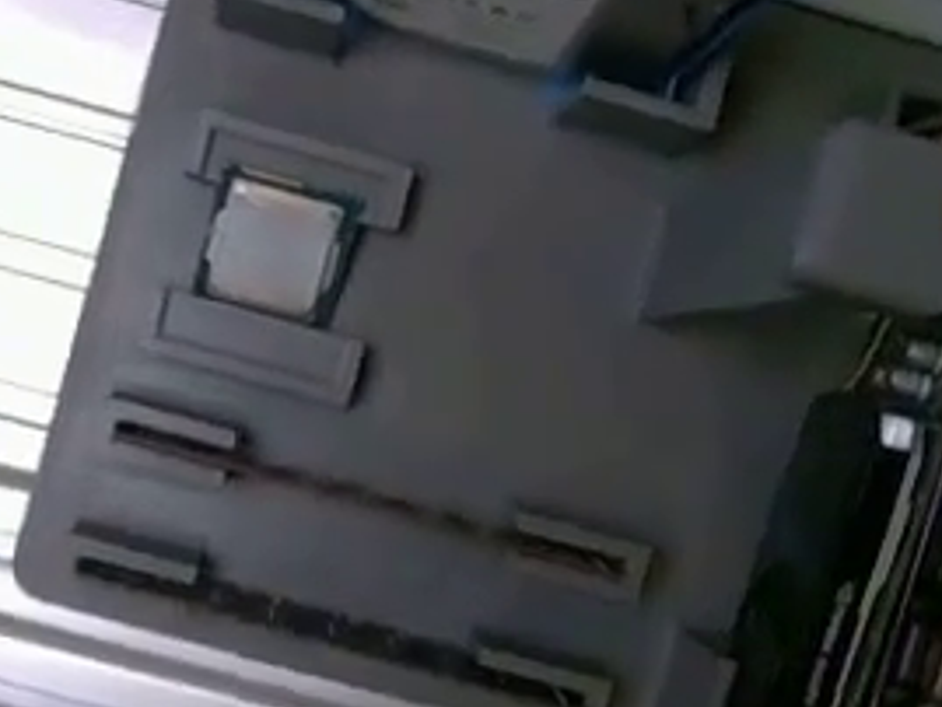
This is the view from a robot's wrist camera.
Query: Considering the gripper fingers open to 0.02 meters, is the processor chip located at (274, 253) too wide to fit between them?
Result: yes
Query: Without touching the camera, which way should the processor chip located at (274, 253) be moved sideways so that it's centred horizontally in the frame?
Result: right
